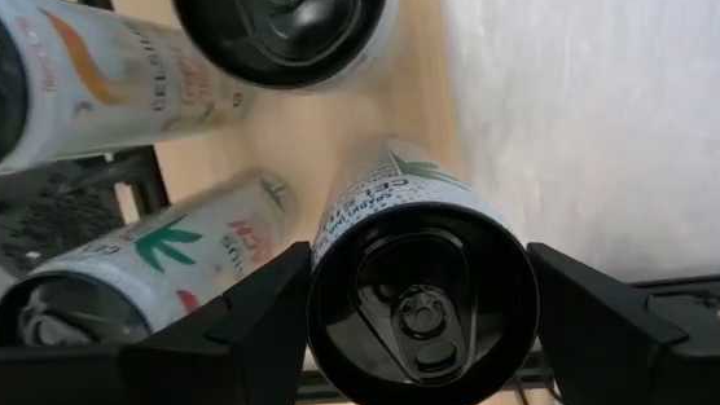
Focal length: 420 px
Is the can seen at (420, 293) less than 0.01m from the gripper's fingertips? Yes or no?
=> No.
